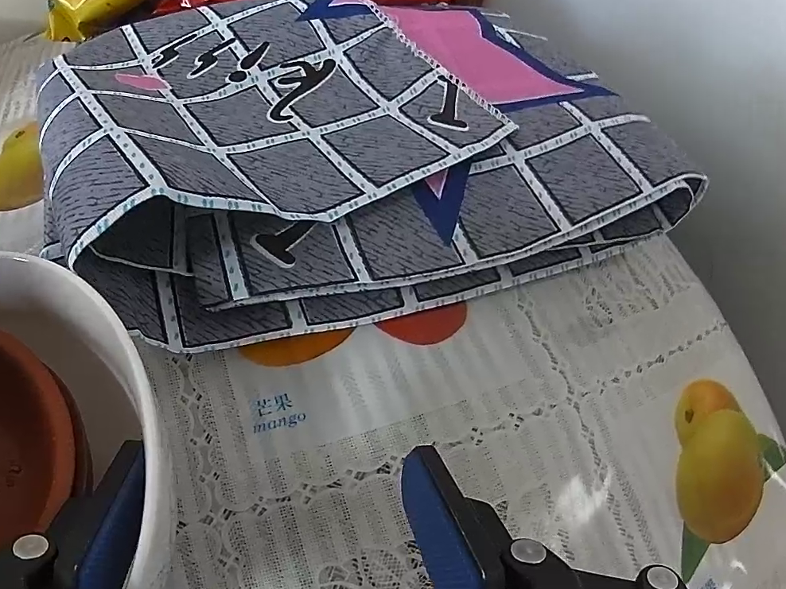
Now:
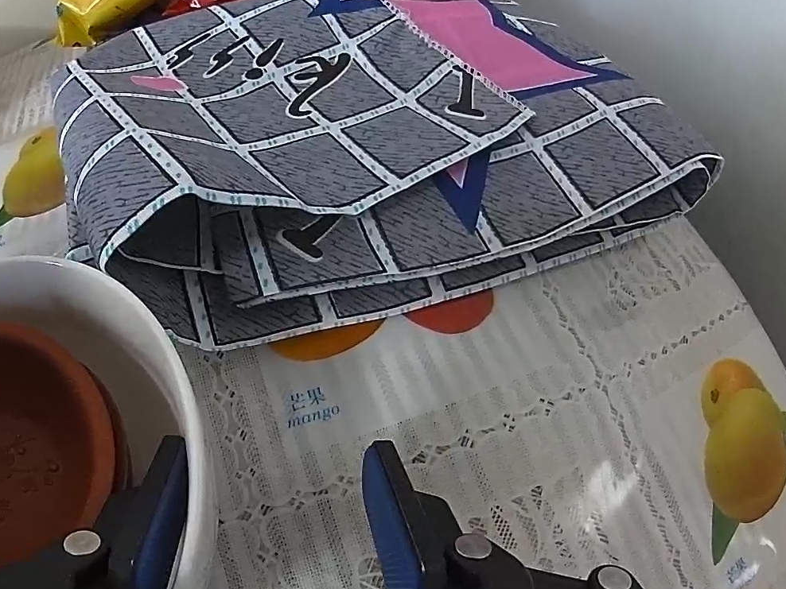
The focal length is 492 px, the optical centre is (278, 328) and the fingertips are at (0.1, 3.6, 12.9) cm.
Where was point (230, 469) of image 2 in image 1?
[194, 472]
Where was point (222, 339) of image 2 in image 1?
[190, 342]
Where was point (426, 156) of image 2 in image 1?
[404, 165]
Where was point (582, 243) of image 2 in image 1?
[560, 258]
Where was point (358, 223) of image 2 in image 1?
[332, 230]
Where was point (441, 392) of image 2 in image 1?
[409, 402]
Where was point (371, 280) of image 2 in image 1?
[343, 288]
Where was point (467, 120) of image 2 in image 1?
[449, 131]
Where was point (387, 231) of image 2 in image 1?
[361, 239]
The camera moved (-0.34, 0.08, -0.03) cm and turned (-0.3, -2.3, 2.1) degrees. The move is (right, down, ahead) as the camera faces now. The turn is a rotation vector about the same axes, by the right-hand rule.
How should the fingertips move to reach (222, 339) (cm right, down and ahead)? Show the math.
Same point in image 1: (190, 342)
Lens distortion: small
With the camera's turn undone = (190, 342) rotated by (0.3, 2.3, -2.1) degrees = (211, 342)
Parallax in x = 211 - 222 = -11 px
Pixels from centre = 211 - 278 = -67 px
Depth = (focal length × move right - pixels from centre × move ahead) / parallax = (492 × (-0.34) - (-67) × (-0.03)) / (-11) = (-167.28 - 2.01) / (-11) = -169.29 / (-11) = 15.4 cm
Right of the camera = (x - centre x) × depth / focal length = (222 - 278) × 15.4 / 492 = -1.8 cm
Down from the camera = (y - centre y) × depth / focal length = (339 - 328) × 15.4 / 492 = 0.3 cm
From the fingertips = (right, down, depth) - fingertips = (-1.8, 0.3, 15.4) - (0.1, 3.6, 12.9) = (-1.9, -3.3, 2.5) cm
Between the fingers? no
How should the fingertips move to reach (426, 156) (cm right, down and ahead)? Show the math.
Same point in image 1: (404, 165)
Lens distortion: too large to triangulate
Depth ≈ 16.1 cm
Right of the camera ≈ 5.2 cm
Down from the camera ≈ -6.1 cm
From the fingertips = (right, down, depth) - fingertips = (5.2, -6.1, 16.1) - (0.1, 3.6, 12.9) = (5.1, -9.7, 3.2) cm
Between the fingers? no
